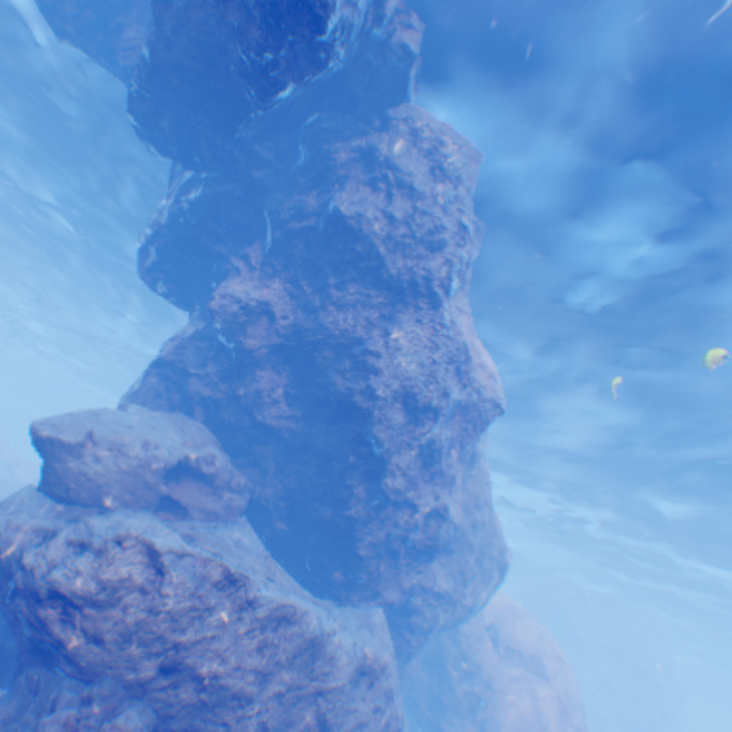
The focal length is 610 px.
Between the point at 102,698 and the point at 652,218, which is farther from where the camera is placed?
the point at 652,218

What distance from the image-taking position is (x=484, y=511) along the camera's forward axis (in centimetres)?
1600

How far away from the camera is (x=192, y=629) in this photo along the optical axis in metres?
8.08

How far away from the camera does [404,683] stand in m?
16.1

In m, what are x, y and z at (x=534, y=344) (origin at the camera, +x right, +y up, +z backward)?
(4.90, 0.69, -19.42)

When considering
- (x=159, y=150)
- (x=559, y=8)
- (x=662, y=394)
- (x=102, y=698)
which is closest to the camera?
(x=102, y=698)

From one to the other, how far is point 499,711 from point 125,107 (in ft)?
63.9

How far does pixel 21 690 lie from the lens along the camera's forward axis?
7.96 m

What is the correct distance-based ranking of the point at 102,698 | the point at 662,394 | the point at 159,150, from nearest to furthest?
the point at 102,698 → the point at 159,150 → the point at 662,394

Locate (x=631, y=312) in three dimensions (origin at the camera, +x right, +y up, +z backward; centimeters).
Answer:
(648, 139, -1645)

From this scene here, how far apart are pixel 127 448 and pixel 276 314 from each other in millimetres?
3759

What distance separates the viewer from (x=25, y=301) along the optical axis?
115ft

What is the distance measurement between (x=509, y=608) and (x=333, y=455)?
13131 mm

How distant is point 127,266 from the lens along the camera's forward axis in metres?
24.8

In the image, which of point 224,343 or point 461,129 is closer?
point 224,343

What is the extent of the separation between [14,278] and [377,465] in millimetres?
29383

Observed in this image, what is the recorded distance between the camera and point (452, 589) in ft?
49.2

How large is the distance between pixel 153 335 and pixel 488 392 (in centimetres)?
2329

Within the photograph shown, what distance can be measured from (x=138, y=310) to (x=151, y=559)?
2339cm

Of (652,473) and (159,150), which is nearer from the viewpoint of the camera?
(159,150)

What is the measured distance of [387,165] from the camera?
37.3ft

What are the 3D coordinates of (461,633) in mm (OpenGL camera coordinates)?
(2521, -7466, -18155)

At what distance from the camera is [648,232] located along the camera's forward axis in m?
13.8
